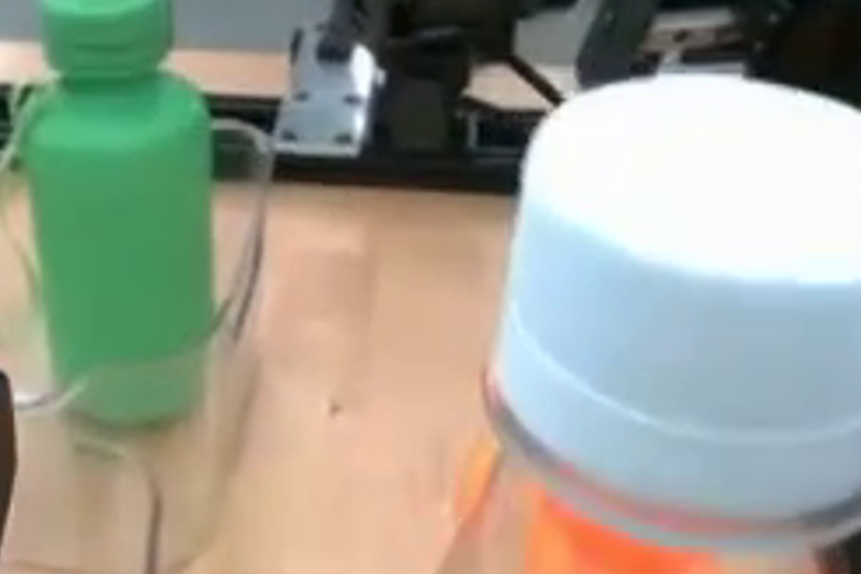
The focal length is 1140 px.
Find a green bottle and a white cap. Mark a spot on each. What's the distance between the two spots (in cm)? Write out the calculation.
Green bottle: pixel (120, 148), depth ≈ 40.9 cm
White cap: pixel (733, 236), depth ≈ 7.4 cm
Gap in the image plane ≈ 9.7 cm
Depth gap = 40.9 − 7.4 = 33.5 cm
Straight-line distance = √(gap in the image plane² + depth gap²) = √(9.7² + 33.5²) = 34.9 cm
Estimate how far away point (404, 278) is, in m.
0.57
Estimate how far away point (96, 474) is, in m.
0.45
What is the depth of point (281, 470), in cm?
45.5
